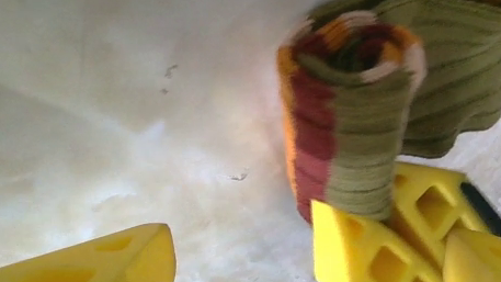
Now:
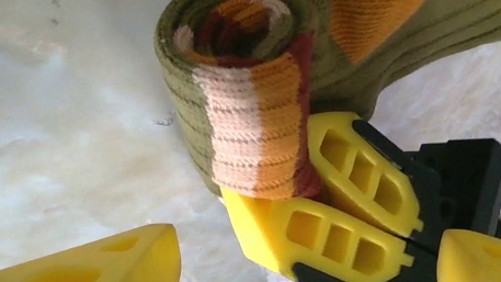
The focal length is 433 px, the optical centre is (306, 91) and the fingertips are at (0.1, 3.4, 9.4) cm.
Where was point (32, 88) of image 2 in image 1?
[135, 149]
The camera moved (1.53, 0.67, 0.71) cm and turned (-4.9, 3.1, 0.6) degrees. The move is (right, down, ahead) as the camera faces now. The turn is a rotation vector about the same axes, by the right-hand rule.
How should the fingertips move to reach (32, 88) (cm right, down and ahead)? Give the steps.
In image 1: (135, 149)
Lens distortion: small
Corrected for the turn = (135, 149) rotated by (4.9, -3.1, -0.6) degrees = (109, 114)
Shift in x = 109 - 32 = 77 px
Pixels from centre = 109 - 306 = -197 px
Depth = (focal length * move right - pixels from centre * move ahead) / shift = (433 * 1.53 - (-197) * 0.71) / 77 = (662.49 - (-139.87)) / 77 = 802.36 / 77 = 10.4 cm
Right of the camera = (x - centre x) * depth / focal length = (32 - 306) * 10.4 / 433 = -6.6 cm
Down from the camera = (y - centre y) * depth / focal length = (88 - 91) * 10.4 / 433 = -0.1 cm
Offset = (right, down, depth) - fingertips = (-6.6, -0.1, 10.4) - (0.1, 3.4, 9.4) = (-6.7, -3.5, 1.0) cm
Would the fingertips close on that exact spot? no
